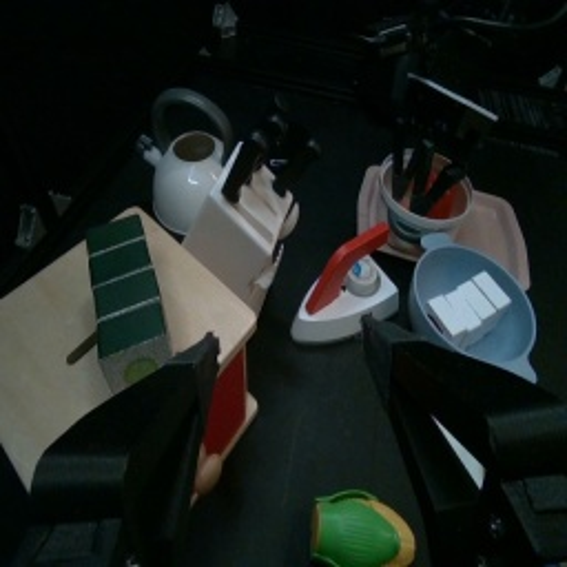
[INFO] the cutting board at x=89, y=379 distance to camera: 0.25 metres.
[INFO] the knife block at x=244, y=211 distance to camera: 0.33 metres.
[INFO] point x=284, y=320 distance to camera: 0.45 metres.
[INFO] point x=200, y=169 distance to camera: 0.45 metres.
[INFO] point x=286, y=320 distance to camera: 0.45 metres.
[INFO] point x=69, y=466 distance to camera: 0.06 metres.
